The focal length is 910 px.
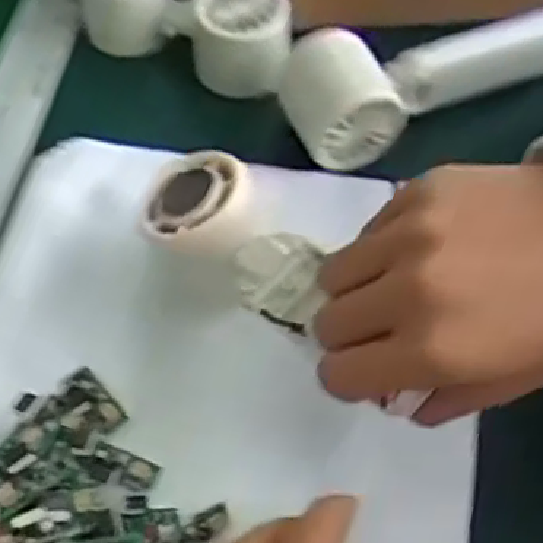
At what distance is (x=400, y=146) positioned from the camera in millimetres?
519

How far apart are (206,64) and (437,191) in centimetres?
25.8

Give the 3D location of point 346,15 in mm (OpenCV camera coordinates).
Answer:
(46, -157, 577)

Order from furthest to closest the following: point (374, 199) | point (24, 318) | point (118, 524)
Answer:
point (374, 199) > point (24, 318) > point (118, 524)

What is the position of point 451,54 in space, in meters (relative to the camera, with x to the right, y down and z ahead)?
(0.098, -0.118, 0.513)

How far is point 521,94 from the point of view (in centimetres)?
54.4

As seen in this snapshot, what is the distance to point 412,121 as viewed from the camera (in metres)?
0.524

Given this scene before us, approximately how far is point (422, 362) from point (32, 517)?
179 millimetres

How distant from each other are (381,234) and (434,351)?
4.9cm

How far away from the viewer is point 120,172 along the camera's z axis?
0.508 metres

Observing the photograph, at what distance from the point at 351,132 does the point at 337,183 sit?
0.029 m

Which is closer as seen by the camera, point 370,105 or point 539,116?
point 370,105

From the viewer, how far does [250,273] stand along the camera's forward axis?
404 mm

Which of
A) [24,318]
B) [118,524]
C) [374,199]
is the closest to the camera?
[118,524]

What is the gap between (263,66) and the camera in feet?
1.738

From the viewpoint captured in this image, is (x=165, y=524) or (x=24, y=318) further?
(x=24, y=318)

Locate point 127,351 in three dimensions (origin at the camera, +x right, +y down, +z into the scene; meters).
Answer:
(-0.069, 0.038, 0.432)

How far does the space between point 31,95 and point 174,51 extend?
0.091m

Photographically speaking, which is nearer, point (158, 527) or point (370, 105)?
point (158, 527)

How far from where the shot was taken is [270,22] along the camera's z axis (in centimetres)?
52.6

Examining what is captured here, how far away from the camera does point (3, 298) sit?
0.450m

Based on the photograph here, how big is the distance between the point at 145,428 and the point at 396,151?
217 mm

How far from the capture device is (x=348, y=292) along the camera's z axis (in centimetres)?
33.4
